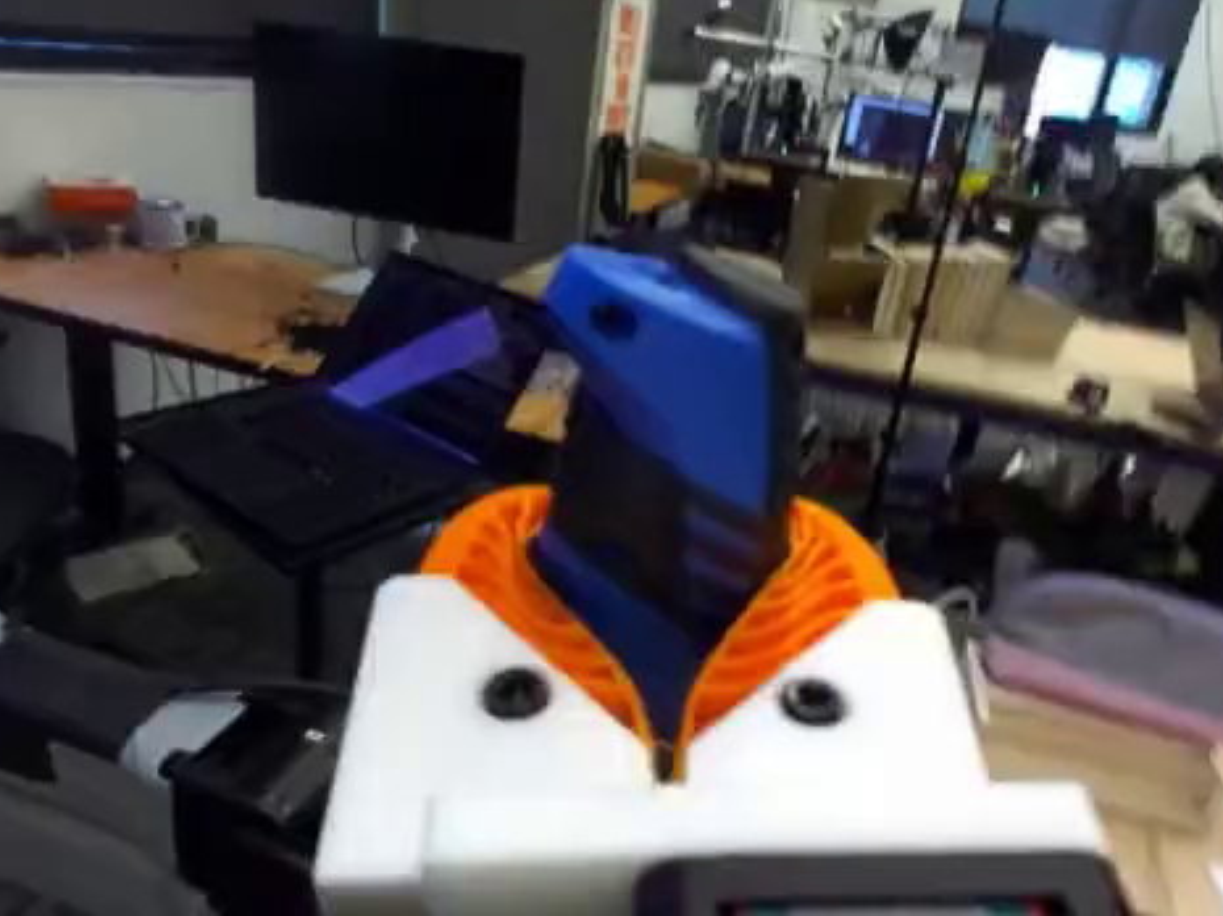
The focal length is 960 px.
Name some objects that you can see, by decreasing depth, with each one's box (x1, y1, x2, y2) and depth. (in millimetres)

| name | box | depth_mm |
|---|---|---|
| black computer monitor | [1036, 116, 1089, 147] | 5409 |
| black computer monitor | [836, 92, 934, 174] | 4452 |
| orange box | [45, 179, 139, 221] | 1879 |
| black computer monitor | [252, 24, 523, 240] | 1709 |
| black laptop | [126, 253, 552, 550] | 1077 |

